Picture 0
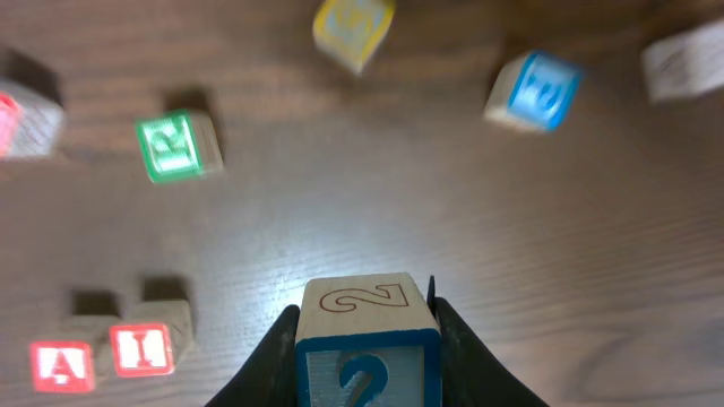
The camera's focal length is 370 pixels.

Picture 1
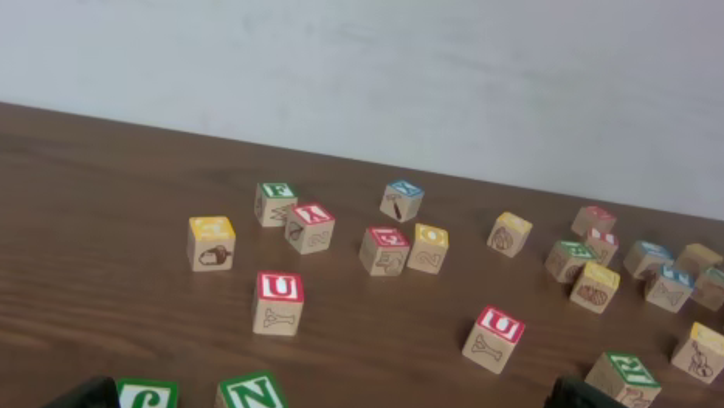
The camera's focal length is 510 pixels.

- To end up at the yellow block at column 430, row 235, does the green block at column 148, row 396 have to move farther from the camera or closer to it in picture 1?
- farther
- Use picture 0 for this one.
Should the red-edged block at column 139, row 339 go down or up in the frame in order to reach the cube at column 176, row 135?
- up
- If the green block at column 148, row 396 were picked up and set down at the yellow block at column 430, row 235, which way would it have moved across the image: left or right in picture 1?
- right
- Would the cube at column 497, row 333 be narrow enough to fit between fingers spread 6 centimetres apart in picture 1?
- yes
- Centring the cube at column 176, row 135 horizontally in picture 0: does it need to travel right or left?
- right
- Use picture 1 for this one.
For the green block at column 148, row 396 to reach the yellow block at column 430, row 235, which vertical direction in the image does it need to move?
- up
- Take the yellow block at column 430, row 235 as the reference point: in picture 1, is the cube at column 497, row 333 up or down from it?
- down
